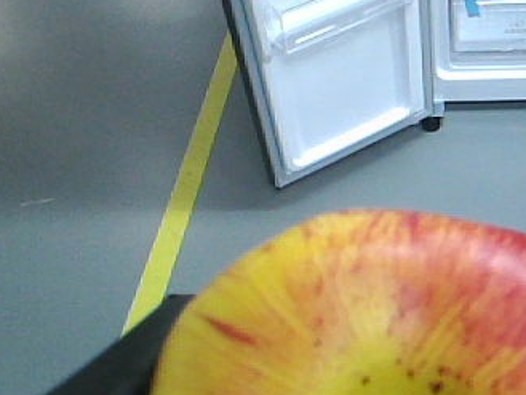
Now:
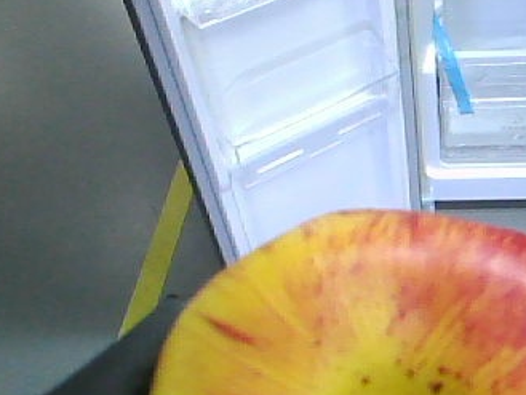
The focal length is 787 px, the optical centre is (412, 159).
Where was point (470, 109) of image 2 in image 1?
[477, 11]
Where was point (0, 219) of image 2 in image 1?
[53, 117]
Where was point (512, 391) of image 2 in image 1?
moved
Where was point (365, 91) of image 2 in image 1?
out of view
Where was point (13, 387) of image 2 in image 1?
[74, 247]
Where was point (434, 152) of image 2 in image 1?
[444, 54]
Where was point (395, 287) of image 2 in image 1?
moved
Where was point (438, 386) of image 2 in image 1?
moved
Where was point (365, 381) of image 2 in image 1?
moved
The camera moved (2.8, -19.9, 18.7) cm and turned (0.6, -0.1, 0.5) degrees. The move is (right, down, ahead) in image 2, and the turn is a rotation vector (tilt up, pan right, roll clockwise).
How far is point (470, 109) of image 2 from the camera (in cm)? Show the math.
In image 1: (477, 11)
Lens distortion: small
With the camera's turn undone = (477, 11) rotated by (-0.6, 0.1, -0.5) degrees = (477, 19)
Disparity in y = 19 - 109 = -90 px
Pixels from centre = 19 - 159 = -140 px
Depth = (focal length * move down - pixels from centre * move ahead) / disparity = (787 * (-19.9) - (-140) * 18.7) / (-90) = (-15661.3 - (-2618)) / (-90) = -13043.3 / (-90) = 144.9 cm
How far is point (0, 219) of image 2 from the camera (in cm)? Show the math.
In image 1: (53, 117)
Lens distortion: small
With the camera's turn undone = (53, 117) rotated by (-0.6, 0.1, -0.5) degrees = (55, 128)
Disparity in y = 128 - 219 = -91 px
Pixels from centre = 128 - 159 = -31 px
Depth = (focal length * move down - pixels from centre * move ahead) / disparity = (787 * (-19.9) - (-31) * 18.7) / (-91) = (-15661.3 - (-579.7)) / (-91) = -15081.6 / (-91) = 165.7 cm
